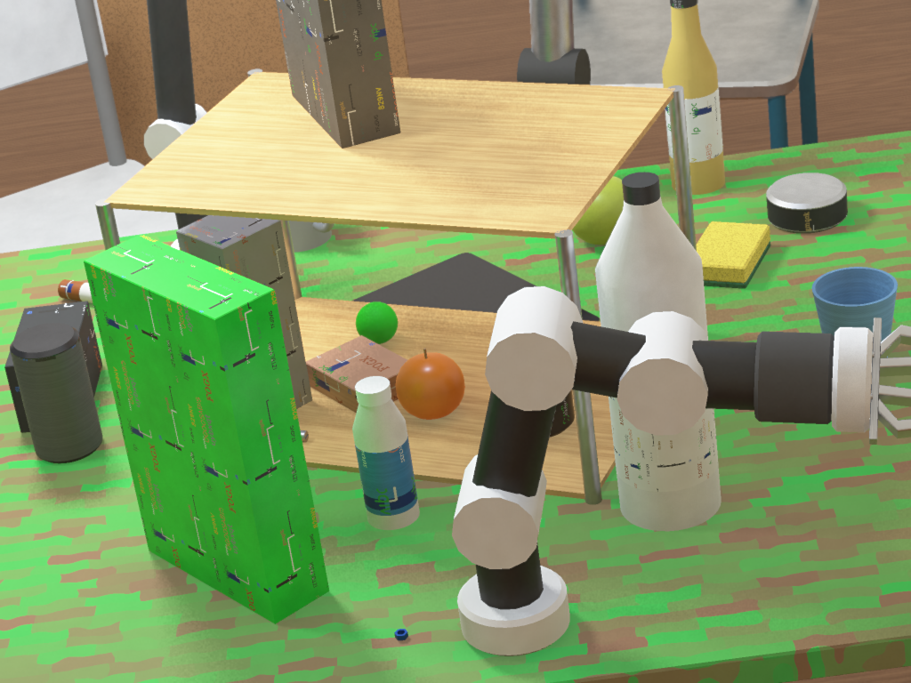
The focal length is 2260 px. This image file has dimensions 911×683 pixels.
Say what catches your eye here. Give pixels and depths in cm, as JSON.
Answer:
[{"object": "sponge", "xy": [732, 253], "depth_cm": 232.1}]

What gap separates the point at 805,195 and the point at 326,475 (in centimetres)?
64.5

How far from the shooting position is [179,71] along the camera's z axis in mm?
2363

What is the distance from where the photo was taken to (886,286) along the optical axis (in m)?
2.127

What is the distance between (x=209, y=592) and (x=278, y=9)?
579 millimetres

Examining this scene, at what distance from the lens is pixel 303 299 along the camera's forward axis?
2393 mm

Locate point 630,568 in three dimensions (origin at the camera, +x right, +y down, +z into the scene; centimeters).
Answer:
(14.6, 19.0, 189.1)

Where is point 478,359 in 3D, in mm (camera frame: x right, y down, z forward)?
(22, 18, 2229)

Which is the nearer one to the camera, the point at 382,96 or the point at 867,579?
the point at 867,579

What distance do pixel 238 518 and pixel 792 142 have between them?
2732mm

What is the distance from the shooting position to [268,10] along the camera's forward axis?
3.691 metres

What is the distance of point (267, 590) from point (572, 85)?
0.590 m

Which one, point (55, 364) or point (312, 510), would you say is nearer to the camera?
point (312, 510)

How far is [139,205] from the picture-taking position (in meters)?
2.026

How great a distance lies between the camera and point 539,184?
6.419ft

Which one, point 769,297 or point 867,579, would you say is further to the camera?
point 769,297

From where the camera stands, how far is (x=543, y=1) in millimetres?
2452

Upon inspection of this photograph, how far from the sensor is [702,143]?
248.3cm
